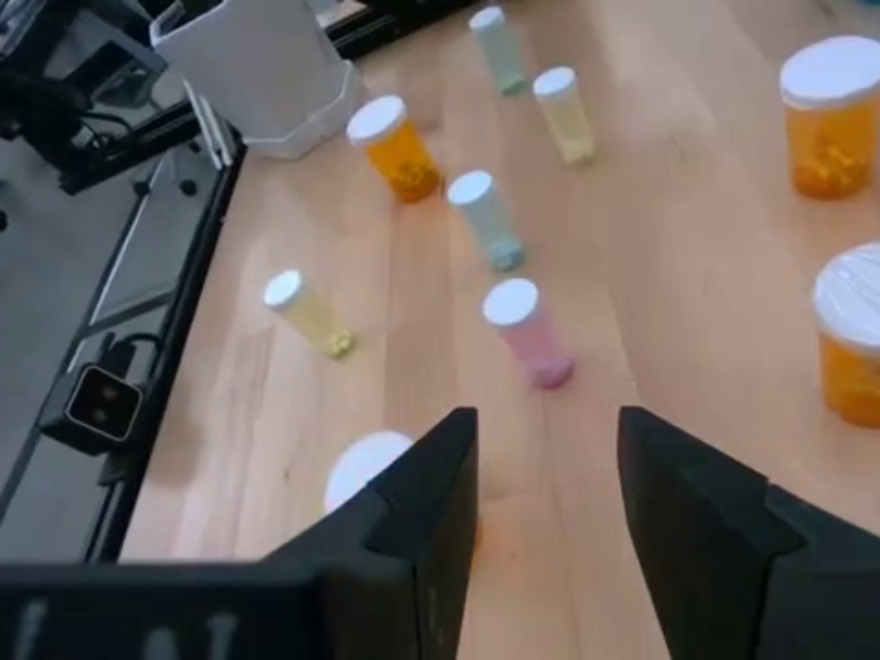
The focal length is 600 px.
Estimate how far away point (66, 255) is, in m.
3.01
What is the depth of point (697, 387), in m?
0.28
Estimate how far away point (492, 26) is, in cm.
45.0
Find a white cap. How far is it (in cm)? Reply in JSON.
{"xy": [840, 66], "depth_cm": 27.0}
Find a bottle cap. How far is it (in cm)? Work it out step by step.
Location: (380, 116)
Edges: (347, 134), (404, 106)
Size in the image = √((404 - 347)² + (134 - 106)²) = 64 px
Physical size ≈ 4.6 cm
Depth = focal length · physical size / size in the image = 600 · 4.6 / 64 = 43.1 cm
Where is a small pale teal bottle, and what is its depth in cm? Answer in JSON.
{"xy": [473, 195], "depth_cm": 32.6}
